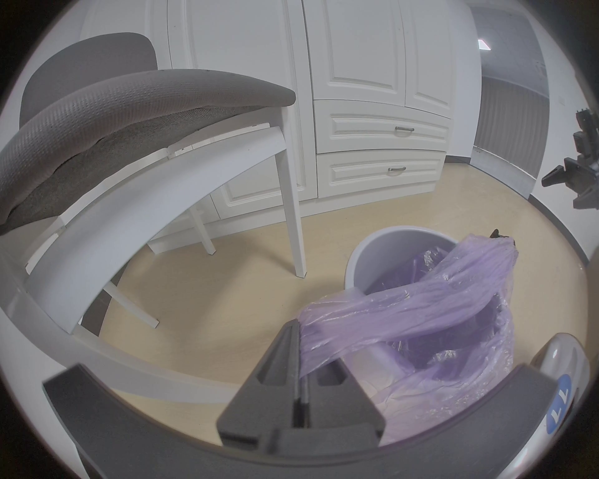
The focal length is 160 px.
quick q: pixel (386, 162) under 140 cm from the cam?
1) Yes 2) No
1) Yes
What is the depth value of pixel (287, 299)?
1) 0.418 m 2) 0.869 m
1) 0.418 m
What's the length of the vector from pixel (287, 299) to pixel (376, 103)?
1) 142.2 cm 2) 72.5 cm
2) 72.5 cm
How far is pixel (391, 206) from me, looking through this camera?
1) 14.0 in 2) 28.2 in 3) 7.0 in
2) 28.2 in
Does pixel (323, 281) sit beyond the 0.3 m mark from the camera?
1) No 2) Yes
2) Yes
